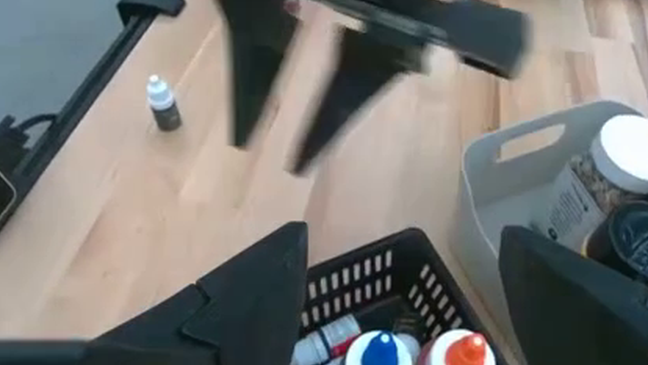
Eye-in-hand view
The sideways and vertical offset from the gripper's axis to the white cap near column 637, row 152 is 0.132 meters to the right and 0.037 meters down.
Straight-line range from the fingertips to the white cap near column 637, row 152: 0.207 meters.
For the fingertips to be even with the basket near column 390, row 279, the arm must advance 0.169 meters.
